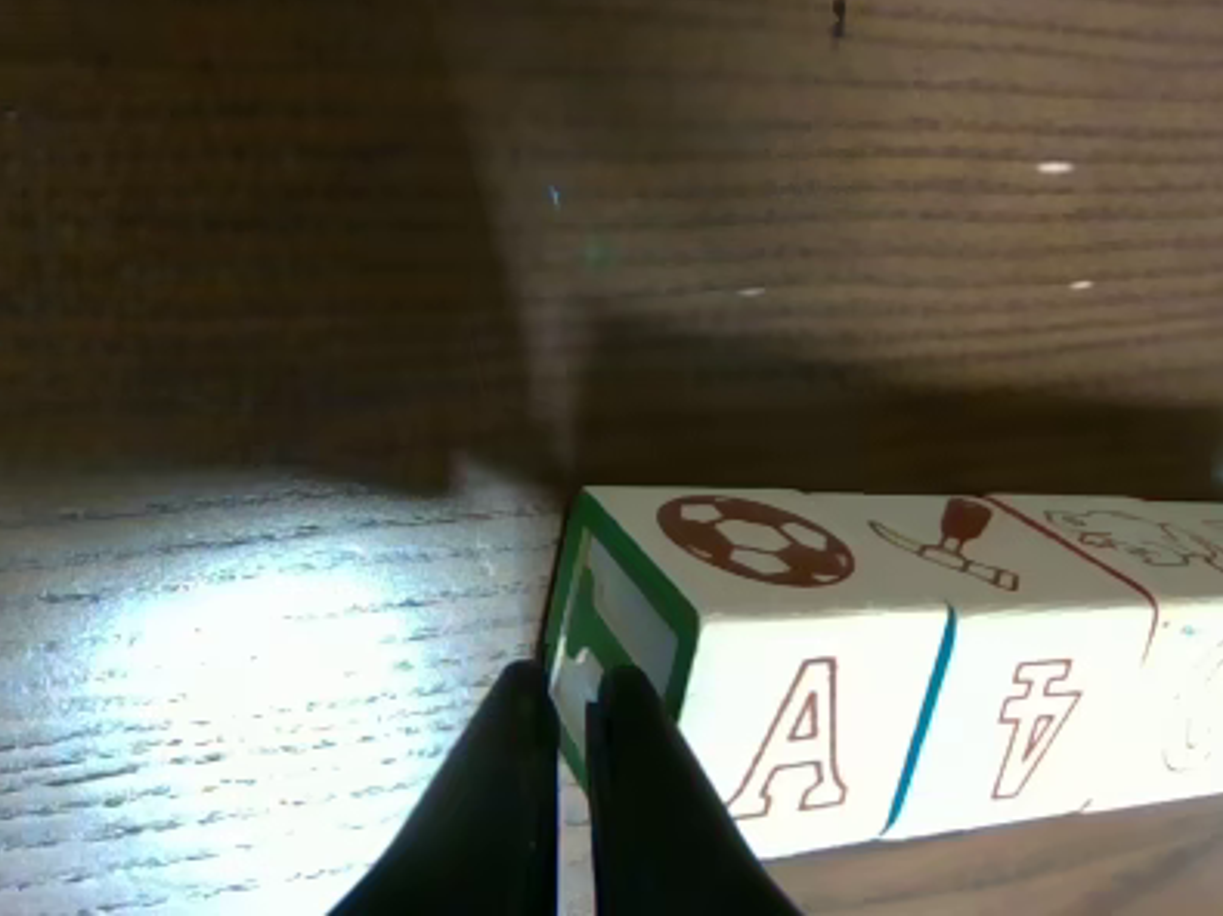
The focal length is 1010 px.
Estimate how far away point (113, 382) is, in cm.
9.5
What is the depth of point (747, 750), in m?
0.097
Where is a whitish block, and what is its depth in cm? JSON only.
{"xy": [713, 589], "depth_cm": 9.6}
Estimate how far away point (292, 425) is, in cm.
10.3
